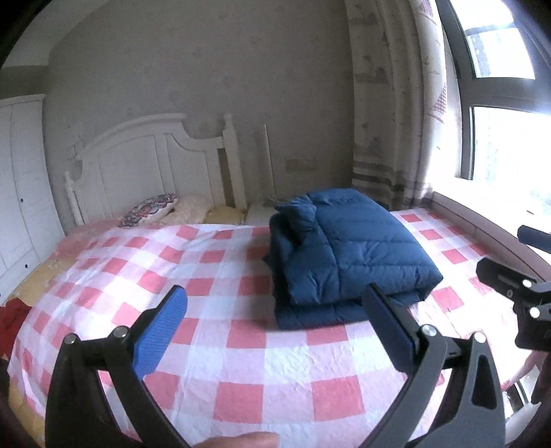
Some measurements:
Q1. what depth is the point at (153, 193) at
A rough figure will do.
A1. 49 in.

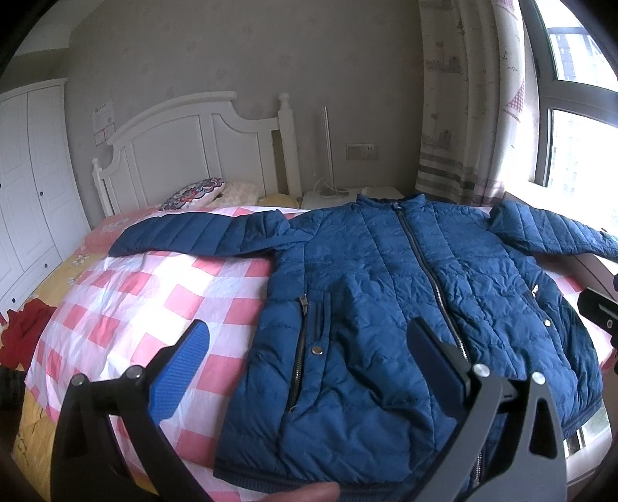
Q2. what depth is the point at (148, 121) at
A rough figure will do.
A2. 42 in.

